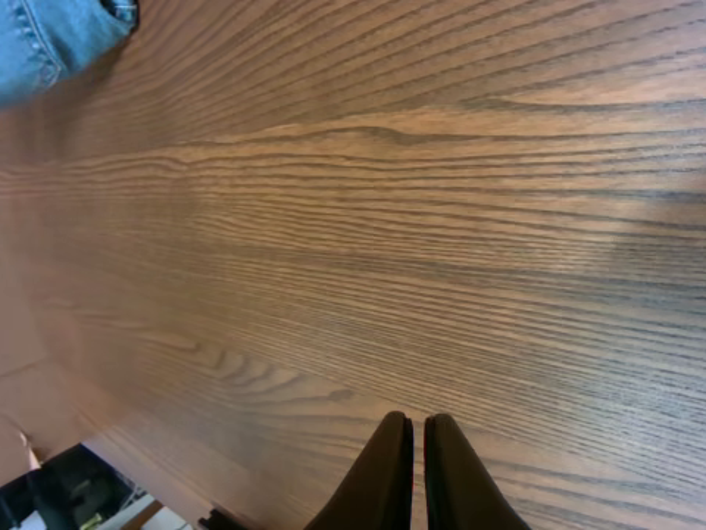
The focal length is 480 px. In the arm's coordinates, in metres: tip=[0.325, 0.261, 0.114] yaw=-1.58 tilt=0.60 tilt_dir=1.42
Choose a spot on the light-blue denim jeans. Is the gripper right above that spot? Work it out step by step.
Light-blue denim jeans: at (24, 41)
Spot straight below the gripper: (589, 263)
Error right in the picture ≈ -0.364 m
Error up in the picture ≈ 0.093 m
Picture right, in the arm's axes = (cos(yaw), sin(yaw)) = (cos(-1.58), sin(-1.58)) = (-0.009, -1.000)
Picture up, in the arm's axes = (-sin(yaw), cos(yaw)) = (1.000, -0.009)
Move = error right * picture right + error up * picture up = -0.364 * (-0.009, -1.000) + 0.093 * (1.000, -0.009) = (0.096, 0.363) m
Goal = tip + move = (0.325, 0.261) + (0.096, 0.363) = (0.421, 0.624) m
Length of the move = sqrt(0.096^2 + 0.363^2) = 0.375 m
Lined up (within 0.02 m)? 0.375 >= 0.02, so no
